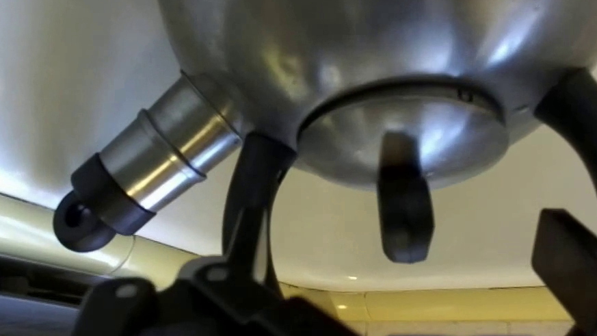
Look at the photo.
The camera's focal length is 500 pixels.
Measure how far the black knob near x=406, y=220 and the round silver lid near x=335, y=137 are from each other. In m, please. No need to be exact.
0.03 m.
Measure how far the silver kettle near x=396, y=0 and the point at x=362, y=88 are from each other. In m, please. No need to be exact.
0.03 m.
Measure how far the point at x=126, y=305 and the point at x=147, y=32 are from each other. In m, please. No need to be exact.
0.19 m.
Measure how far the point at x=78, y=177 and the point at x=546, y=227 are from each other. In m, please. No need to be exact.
0.18 m.
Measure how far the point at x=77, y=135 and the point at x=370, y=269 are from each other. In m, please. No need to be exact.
0.22 m.
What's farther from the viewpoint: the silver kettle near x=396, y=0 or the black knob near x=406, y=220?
The black knob.
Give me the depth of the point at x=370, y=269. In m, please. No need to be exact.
0.37 m.
